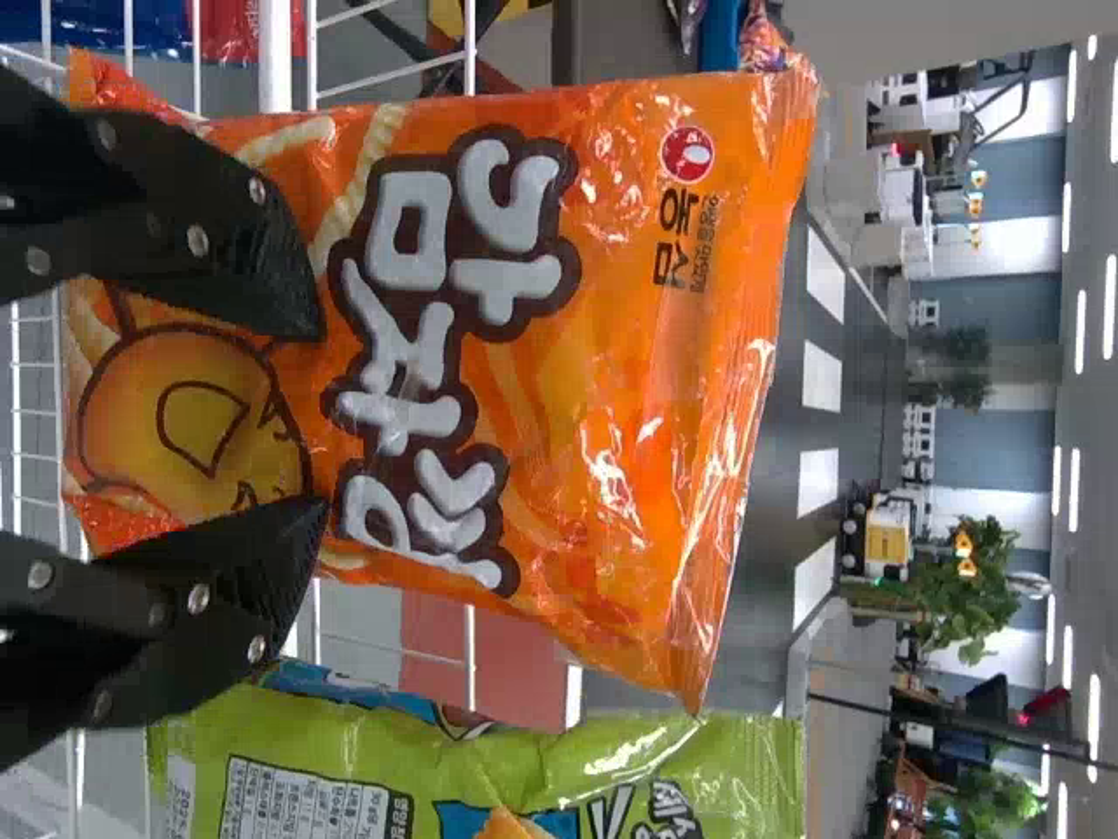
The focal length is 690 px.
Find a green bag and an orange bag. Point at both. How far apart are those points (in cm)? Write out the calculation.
Green bag: at (524, 771), depth: about 18.6 cm
Orange bag: at (559, 350), depth: about 16.2 cm
Offset in the image plane: about 11.3 cm
Depth offset = 18.6 - 16.2 = 2.4 cm
Total distance = sqrt(offset in the image plane^2 + depth offset^2) = sqrt(11.3^2 + 2.4^2) = 11.6 cm
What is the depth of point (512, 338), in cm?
16.6
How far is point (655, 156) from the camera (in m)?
0.16
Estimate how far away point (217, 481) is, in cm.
19.6
